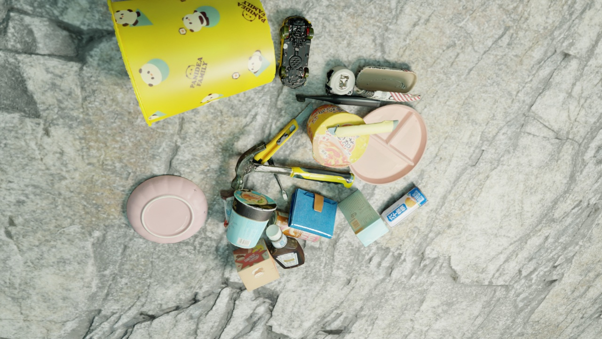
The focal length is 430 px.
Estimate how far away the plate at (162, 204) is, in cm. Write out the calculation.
Endpoints: (126, 208), (207, 208)
True size ≈ 19.8 cm
Size in pixels = 207 − 126 = 81 px
Distance from the camera = focal length × true size ÷ size in pixels = 430 × 19.8 ÷ 81 = 105.1 cm
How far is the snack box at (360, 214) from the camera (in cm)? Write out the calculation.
Endpoints: (346, 197), (377, 239)
True size ≈ 13.6 cm
Size in pixels = √((377 − 346)² + (239 − 197)²) = 52 px
Distance from the camera = focal length × true size ÷ size in pixels = 430 × 13.6 ÷ 52 = 112.5 cm
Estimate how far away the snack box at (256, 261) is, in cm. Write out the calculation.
Endpoints: (238, 248), (256, 288)
True size ≈ 11.8 cm
Size in pixels = √((256 − 238)² + (288 − 248)²) = 44 px
Distance from the camera = focal length × true size ÷ size in pixels = 430 × 11.8 ÷ 44 = 115.3 cm
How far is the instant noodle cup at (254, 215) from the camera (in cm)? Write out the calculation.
Endpoints: (255, 191), (244, 248)
True size ≈ 14.4 cm
Size in pixels = √((255 − 244)² + (248 − 191)²) = 58 px
Distance from the camera = focal length × true size ÷ size in pixels = 430 × 14.4 ÷ 58 = 106.8 cm
